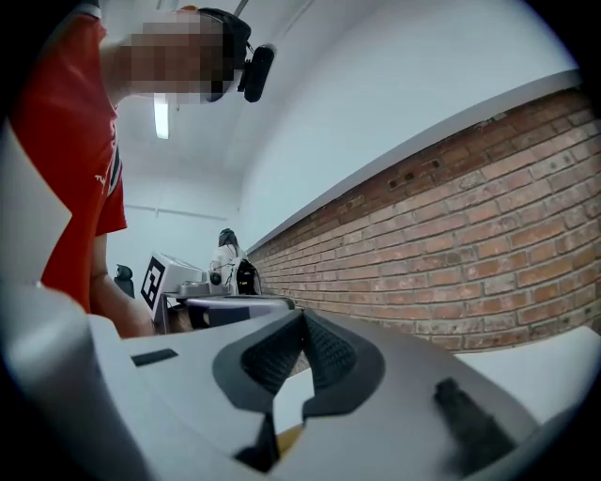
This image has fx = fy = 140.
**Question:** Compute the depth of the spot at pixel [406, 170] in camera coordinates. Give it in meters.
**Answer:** 0.496 m.

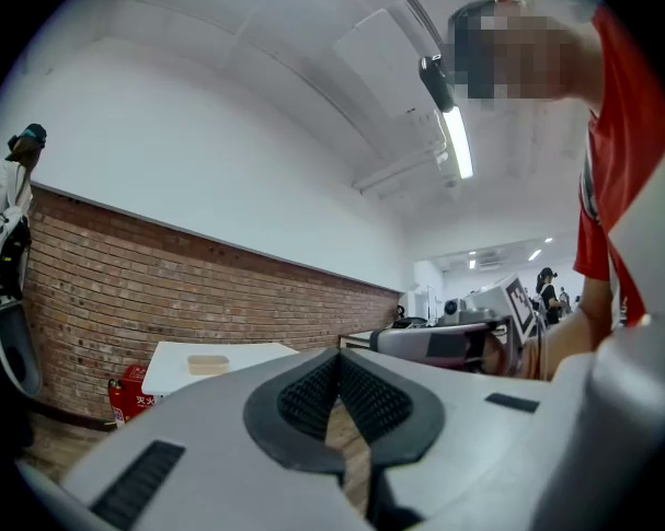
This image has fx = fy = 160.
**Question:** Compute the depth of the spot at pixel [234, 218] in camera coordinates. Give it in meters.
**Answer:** 1.102 m.

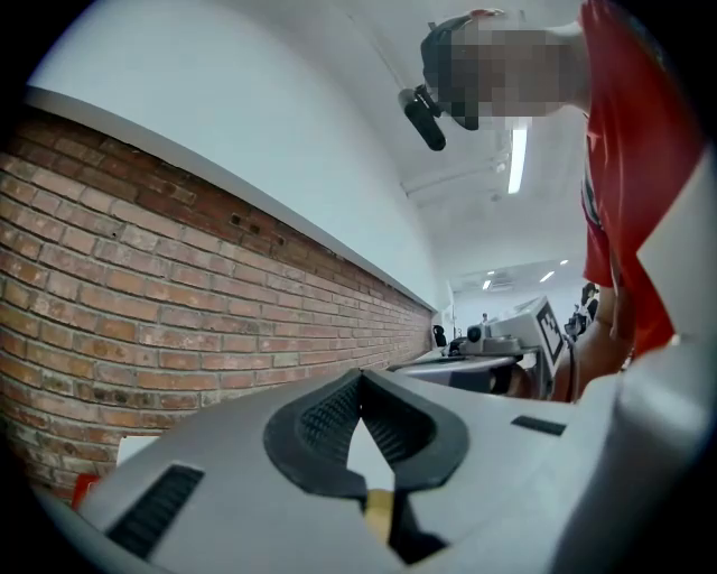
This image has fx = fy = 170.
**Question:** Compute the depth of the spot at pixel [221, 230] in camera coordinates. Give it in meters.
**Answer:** 0.458 m.

